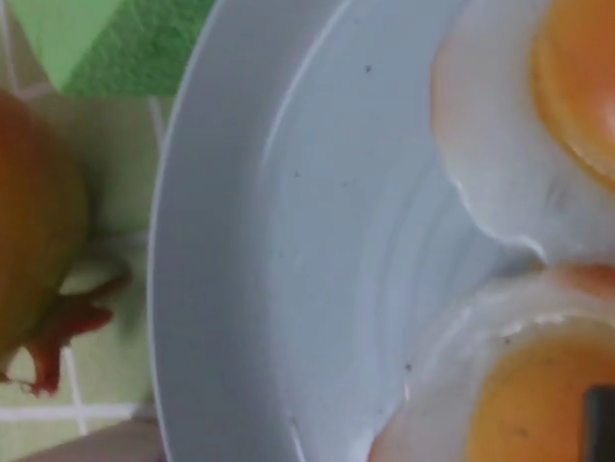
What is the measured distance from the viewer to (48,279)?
0.21 m

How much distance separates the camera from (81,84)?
18.1 centimetres

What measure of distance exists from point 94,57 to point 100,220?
0.06m

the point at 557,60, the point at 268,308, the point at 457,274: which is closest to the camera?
the point at 557,60

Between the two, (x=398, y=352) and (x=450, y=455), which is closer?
(x=450, y=455)

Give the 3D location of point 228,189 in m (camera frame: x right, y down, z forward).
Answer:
(-0.016, -0.008, 0.188)

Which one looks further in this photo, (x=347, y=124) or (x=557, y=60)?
(x=347, y=124)

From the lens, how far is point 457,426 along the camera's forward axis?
0.15 m

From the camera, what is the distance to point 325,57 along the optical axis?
0.568 feet

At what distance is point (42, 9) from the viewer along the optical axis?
0.586 feet

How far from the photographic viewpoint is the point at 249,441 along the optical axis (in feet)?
0.64

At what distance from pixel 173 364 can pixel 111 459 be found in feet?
0.09

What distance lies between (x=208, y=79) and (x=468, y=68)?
0.169ft

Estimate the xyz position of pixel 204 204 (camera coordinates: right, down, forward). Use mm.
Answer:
(-20, -5, 188)

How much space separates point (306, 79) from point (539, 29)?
50 millimetres

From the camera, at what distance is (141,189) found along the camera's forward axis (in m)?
0.22

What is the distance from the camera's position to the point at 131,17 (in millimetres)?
170

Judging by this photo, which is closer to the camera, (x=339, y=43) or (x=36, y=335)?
(x=339, y=43)

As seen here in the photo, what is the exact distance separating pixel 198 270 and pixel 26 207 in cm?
3.7

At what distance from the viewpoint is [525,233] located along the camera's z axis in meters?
0.15

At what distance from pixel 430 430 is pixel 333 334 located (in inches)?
1.37

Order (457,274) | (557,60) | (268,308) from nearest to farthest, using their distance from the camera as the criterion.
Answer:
(557,60) < (457,274) < (268,308)

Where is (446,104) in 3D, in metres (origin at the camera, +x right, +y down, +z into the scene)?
(0.024, -0.022, 0.157)
